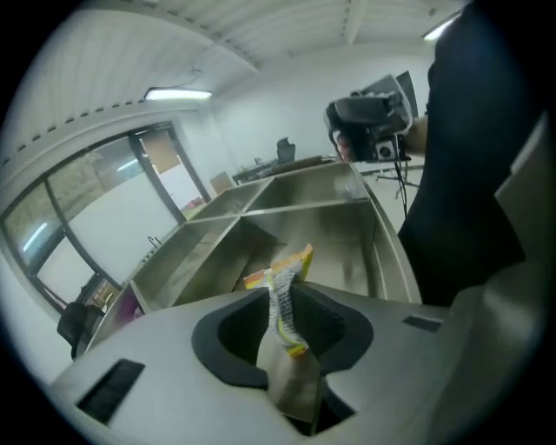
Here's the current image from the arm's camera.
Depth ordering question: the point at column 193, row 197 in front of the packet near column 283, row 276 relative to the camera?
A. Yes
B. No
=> B.
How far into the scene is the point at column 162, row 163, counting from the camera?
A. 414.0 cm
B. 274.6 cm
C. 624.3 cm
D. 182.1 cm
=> D.
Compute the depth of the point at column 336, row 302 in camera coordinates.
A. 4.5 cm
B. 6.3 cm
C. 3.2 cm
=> B.
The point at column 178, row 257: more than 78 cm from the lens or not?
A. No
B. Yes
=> A.
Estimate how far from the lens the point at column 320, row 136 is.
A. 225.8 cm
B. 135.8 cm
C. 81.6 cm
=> A.
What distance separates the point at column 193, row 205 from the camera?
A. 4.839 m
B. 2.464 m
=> B.
